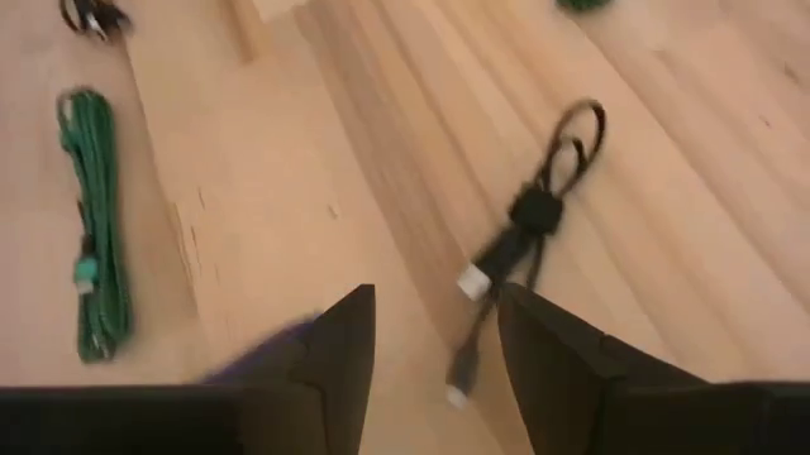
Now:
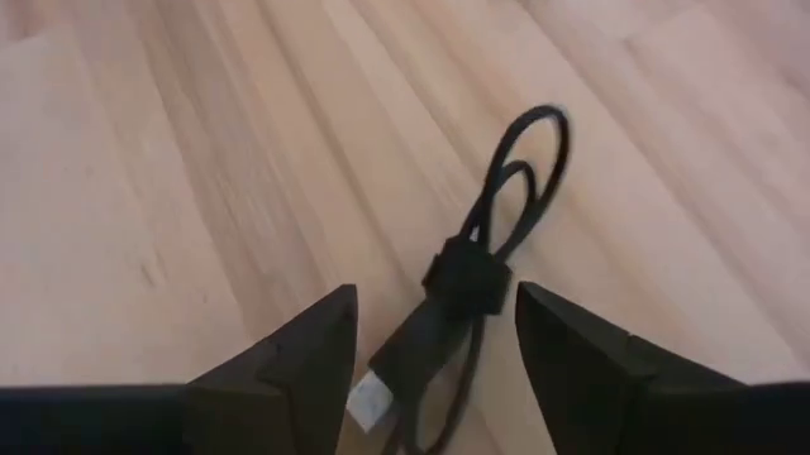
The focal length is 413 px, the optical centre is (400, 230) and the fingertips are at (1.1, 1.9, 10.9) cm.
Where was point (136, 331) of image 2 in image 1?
[328, 245]
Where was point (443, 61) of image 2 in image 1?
[520, 69]
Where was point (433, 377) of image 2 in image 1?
[513, 266]
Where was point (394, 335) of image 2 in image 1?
[483, 248]
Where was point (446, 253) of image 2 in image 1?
[522, 198]
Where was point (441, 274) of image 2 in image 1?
[518, 214]
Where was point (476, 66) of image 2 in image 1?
[543, 71]
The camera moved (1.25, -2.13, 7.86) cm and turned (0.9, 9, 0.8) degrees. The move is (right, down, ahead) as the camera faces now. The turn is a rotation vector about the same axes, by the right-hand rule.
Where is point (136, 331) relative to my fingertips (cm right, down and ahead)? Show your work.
Match in image 1: (328, 245)
Lens distortion: small
Without the rotation = (328, 245) rotated by (-0.9, -9, -0.8) degrees = (259, 254)
Shift in x = 259 − 136 = 123 px
Pixels from centre = 259 − 400 = -141 px
Depth = (focal length × move right − pixels from centre × move ahead) / shift = (413 × 1.25 − (-141) × 7.86) / 123 = (516.25 − (-1108.26)) / 123 = 1624.51 / 123 = 13.2 cm
Right of the camera = (x − centre x) × depth / focal length = (136 − 400) × 13.2 / 413 = -8.4 cm
Down from the camera = (y − centre y) × depth / focal length = (331 − 230) × 13.2 / 413 = 3.2 cm
Offset = (right, down, depth) − fingertips = (-8.4, 3.2, 13.2) − (1.1, 1.9, 10.9) = (-9.5, 1.3, 2.3) cm
Between the fingers? no
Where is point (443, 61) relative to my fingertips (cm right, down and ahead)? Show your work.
Match in image 1: (520, 69)
Lens distortion: small
Without the rotation = (520, 69) rotated by (-0.9, -9, -0.8) degrees = (450, 80)
Shift in y = 80 − 61 = 19 px
Pixels from centre = 80 − 230 = -150 px
Depth = (focal length × move down − pixels from centre × move ahead) / shift = (413 × (-2.13) − (-150) × 7.86) / 19 = (-879.69 − (-1179)) / 19 = 299.31 / 19 = 15.8 cm
Right of the camera = (x − centre x) × depth / focal length = (443 − 400) × 15.8 / 413 = 1.6 cm
Down from the camera = (y − centre y) × depth / focal length = (61 − 230) × 15.8 / 413 = -6.5 cm
Offset = (right, down, depth) − fingertips = (1.6, -6.5, 15.8) − (1.1, 1.9, 10.9) = (0.5, -8.4, 4.9) cm
Between the fingers? no
